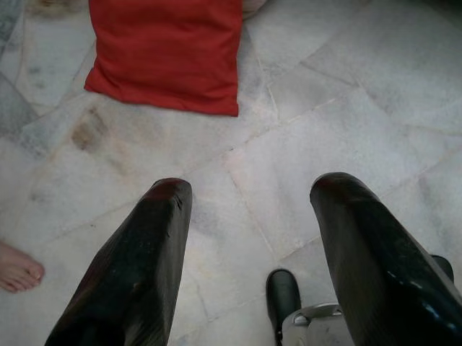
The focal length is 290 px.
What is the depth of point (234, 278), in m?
0.632
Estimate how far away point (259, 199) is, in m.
0.656
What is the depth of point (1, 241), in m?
0.703
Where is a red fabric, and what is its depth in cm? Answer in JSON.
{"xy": [167, 52], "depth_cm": 61.7}
